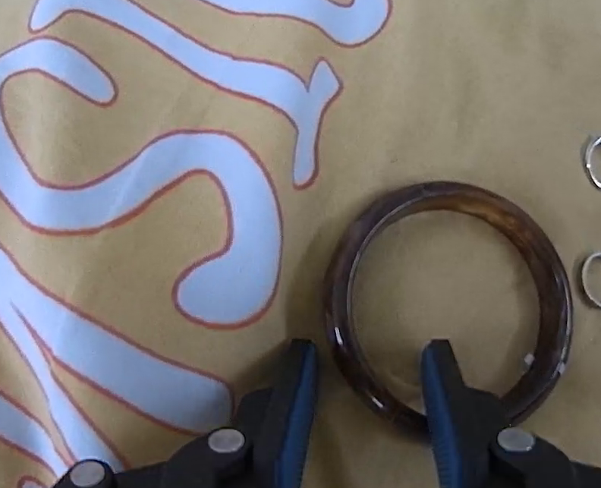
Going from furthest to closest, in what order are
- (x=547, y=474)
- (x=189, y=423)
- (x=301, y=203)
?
(x=301, y=203) → (x=189, y=423) → (x=547, y=474)

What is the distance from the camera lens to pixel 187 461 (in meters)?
0.075

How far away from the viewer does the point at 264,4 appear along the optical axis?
131 mm

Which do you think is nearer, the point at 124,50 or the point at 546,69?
the point at 124,50

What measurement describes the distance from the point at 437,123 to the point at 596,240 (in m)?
0.070

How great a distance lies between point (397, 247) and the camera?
0.128 meters

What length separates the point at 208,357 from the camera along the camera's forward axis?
0.100 metres

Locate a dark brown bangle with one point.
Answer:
(454, 195)

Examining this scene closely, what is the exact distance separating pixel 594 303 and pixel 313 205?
0.097m

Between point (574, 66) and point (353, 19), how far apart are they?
3.70 inches

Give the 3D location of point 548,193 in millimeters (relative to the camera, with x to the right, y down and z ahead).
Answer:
(82, -17, 139)

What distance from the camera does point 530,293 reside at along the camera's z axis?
12.9cm

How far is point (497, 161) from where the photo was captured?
13.9cm

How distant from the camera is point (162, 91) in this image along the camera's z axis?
11.9cm

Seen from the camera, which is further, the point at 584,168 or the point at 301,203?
the point at 584,168

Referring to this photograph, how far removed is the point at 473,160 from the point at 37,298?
0.129 m

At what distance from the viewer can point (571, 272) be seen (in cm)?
13.3

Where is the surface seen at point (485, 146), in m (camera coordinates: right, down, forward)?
(0.059, -0.031, 0.139)
